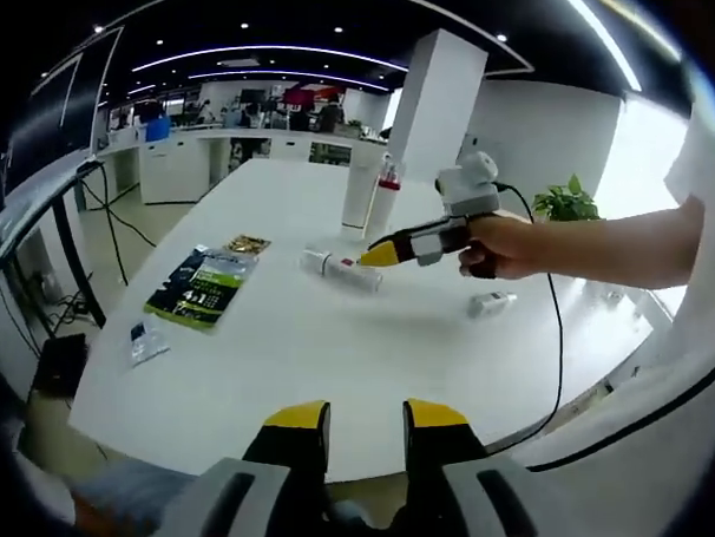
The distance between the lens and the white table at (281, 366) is 0.222 meters.
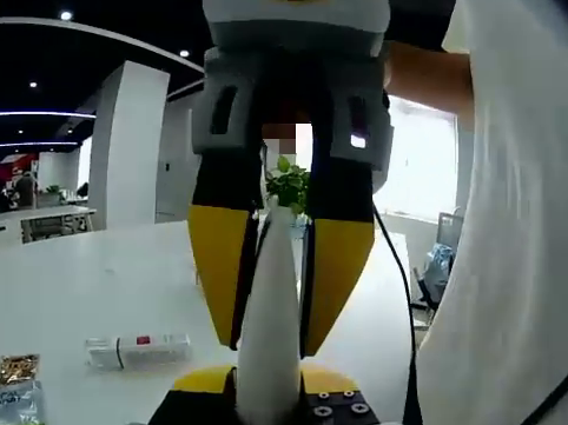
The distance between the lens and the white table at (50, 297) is 0.277 meters.
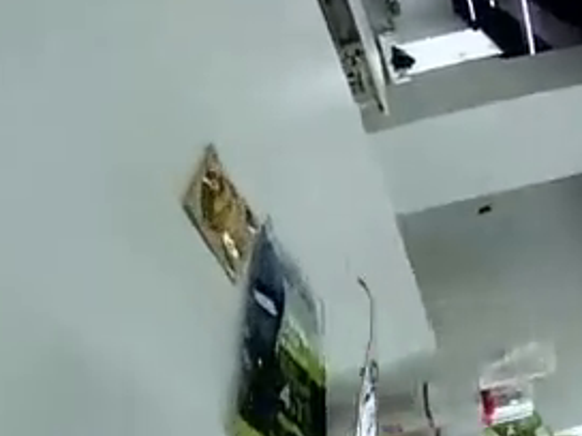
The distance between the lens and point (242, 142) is 0.322 meters.
